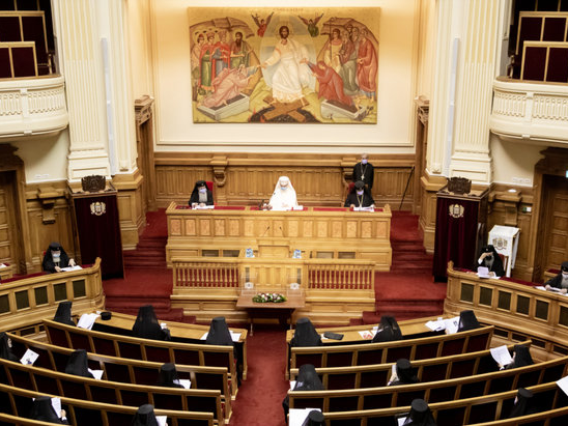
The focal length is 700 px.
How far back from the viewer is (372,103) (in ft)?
56.2

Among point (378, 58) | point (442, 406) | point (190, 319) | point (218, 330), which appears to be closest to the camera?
point (442, 406)

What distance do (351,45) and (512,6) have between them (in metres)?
4.13

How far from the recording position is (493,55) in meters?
13.5

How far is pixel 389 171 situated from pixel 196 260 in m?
6.42

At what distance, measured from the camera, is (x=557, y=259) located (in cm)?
1412

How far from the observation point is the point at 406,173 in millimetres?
17306

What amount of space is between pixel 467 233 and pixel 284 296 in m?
3.80

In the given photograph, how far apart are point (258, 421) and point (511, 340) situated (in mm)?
4777

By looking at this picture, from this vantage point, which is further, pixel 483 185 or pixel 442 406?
pixel 483 185

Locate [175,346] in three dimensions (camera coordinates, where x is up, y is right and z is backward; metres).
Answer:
(-1.94, -1.57, -10.14)

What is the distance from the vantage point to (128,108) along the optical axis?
49.6ft

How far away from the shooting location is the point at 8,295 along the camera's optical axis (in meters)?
12.0

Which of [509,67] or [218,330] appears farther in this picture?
[509,67]

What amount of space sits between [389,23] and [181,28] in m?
5.03

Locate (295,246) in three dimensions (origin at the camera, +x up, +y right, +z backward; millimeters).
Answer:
(-682, 246, -14350)

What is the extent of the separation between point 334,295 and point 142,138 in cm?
676

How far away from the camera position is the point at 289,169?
57.3ft

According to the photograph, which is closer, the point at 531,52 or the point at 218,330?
the point at 218,330

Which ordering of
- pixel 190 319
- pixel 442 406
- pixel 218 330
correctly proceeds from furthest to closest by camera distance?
pixel 190 319
pixel 218 330
pixel 442 406

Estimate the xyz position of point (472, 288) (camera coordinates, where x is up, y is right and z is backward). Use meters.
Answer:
(-1.34, 3.32, -12.30)

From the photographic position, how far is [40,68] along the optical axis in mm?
14938

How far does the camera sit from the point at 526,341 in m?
11.1
